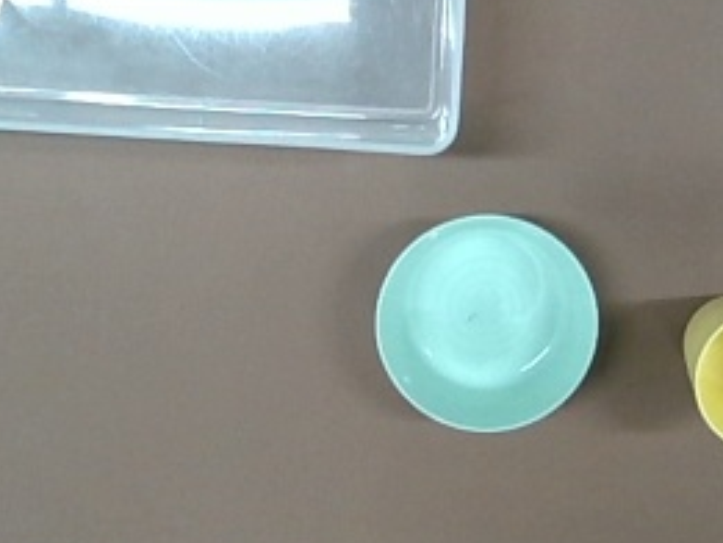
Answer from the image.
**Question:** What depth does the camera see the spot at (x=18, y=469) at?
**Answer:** 65.8 cm

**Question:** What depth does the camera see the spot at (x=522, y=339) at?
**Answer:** 61.2 cm

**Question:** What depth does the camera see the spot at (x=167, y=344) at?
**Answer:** 63.6 cm

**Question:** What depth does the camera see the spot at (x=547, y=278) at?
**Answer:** 60.0 cm

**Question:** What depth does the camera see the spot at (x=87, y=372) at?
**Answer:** 64.3 cm

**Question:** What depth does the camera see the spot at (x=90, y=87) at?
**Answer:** 61.5 cm

